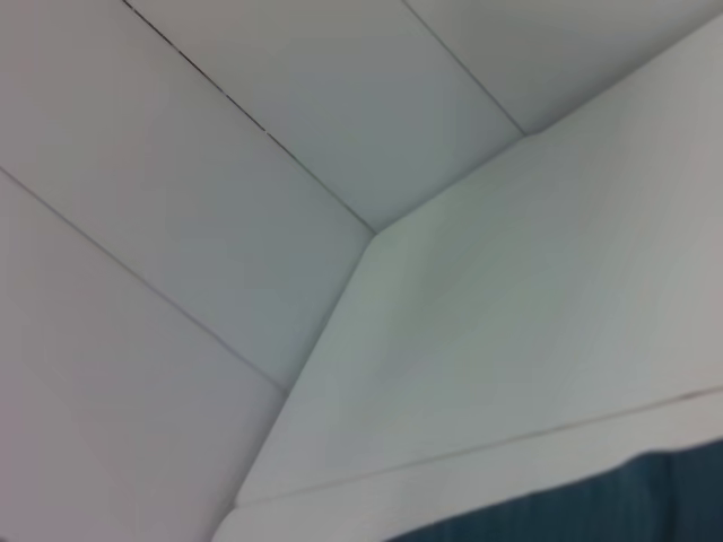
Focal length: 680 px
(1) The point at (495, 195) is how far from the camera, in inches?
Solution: 40 inches.
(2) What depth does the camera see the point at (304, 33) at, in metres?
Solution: 1.11 metres.
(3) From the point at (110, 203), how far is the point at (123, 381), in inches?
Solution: 11 inches.
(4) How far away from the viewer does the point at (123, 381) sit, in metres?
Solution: 1.00 metres.
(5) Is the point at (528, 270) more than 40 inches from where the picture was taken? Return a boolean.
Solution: False
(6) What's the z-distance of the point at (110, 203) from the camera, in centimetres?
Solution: 107 centimetres.
